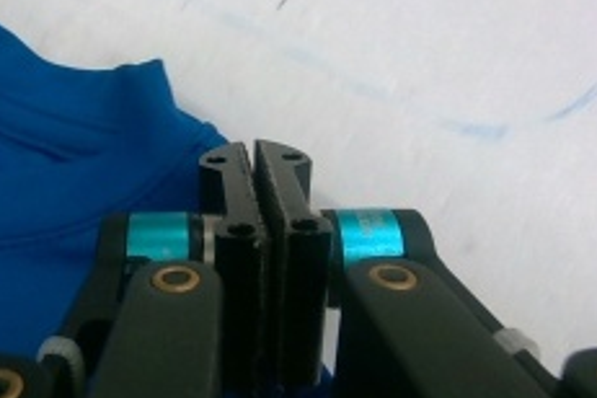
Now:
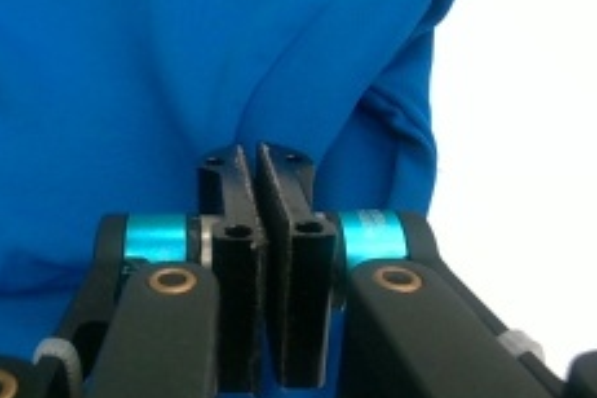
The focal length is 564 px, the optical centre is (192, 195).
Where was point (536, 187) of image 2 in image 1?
out of view
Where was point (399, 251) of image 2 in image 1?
on the gripper
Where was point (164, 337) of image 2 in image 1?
on the gripper
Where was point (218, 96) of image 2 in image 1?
hidden
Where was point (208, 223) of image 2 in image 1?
on the gripper
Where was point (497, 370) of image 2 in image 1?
on the gripper
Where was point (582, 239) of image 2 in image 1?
out of view
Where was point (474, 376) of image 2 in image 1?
on the gripper
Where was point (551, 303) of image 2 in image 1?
out of view
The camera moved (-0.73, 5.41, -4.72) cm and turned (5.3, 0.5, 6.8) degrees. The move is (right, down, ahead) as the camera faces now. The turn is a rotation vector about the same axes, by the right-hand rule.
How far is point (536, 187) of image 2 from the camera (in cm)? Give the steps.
Same point in image 1: out of view, so can't triangulate
Estimated depth ~ 13.3 cm
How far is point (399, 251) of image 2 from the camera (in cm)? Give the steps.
Same point in image 1: it moves with the camera, so can't triangulate
Estimated depth ~ 8.5 cm
